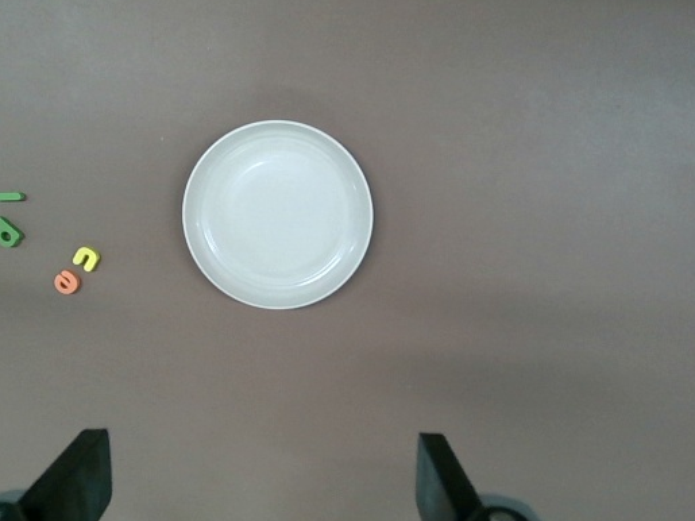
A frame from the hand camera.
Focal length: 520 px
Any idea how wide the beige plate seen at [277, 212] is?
around 7.9 in

